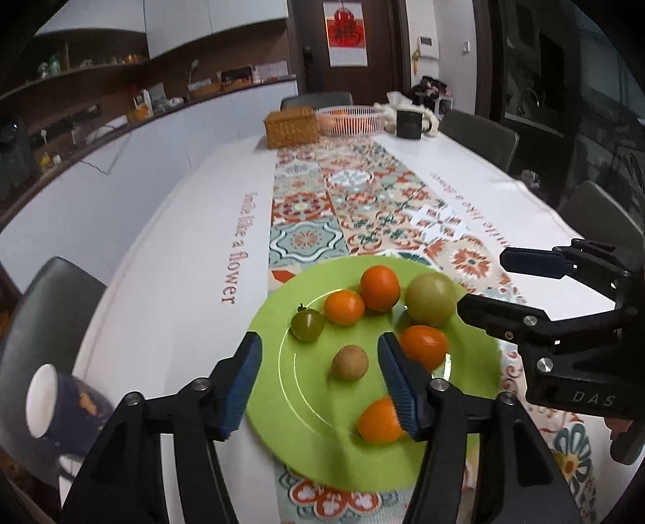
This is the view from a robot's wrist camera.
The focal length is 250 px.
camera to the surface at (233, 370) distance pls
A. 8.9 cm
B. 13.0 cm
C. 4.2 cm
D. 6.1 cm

A

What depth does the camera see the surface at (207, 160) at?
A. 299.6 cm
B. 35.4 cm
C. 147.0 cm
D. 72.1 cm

D

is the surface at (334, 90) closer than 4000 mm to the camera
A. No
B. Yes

B

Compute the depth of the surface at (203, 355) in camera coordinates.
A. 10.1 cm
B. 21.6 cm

B

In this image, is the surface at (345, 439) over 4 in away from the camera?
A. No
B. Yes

B

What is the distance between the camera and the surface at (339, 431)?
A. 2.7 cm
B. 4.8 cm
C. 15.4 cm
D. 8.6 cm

C

